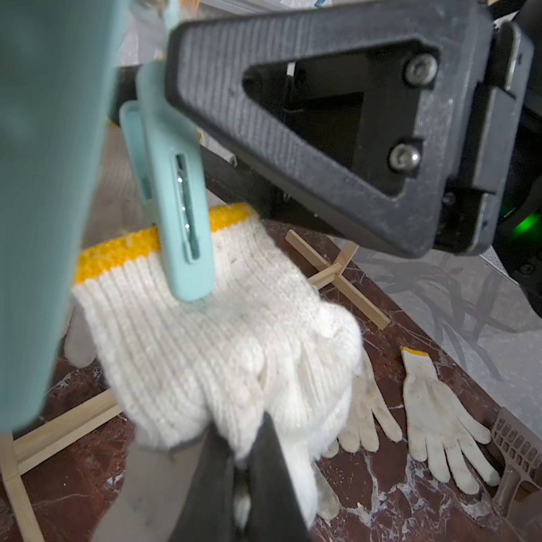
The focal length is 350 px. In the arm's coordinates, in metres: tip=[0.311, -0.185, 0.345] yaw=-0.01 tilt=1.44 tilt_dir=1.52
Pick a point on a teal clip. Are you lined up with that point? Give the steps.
Teal clip: pixel (178, 221)
Spot straight below the gripper: (244, 430)
Gap right in the picture ≈ -0.031 m
Gap up in the picture ≈ 0.025 m
Picture right, in the arm's axes = (cos(yaw), sin(yaw)) = (cos(-0.01), sin(-0.01)) = (1.000, -0.010)
Picture up, in the arm's axes = (-sin(yaw), cos(yaw)) = (0.010, 1.000)
Move = gap right · picture right + gap up · picture up = -0.031 · (1.000, -0.010) + 0.025 · (0.010, 1.000) = (-0.031, 0.025) m
Goal = tip + move = (0.311, -0.185) + (-0.031, 0.025) = (0.280, -0.160) m
Length of the move = √((-0.031)² + 0.025²) = 0.040 m
Lined up (within 0.02 m)? 0.040 ≥ 0.02, so no
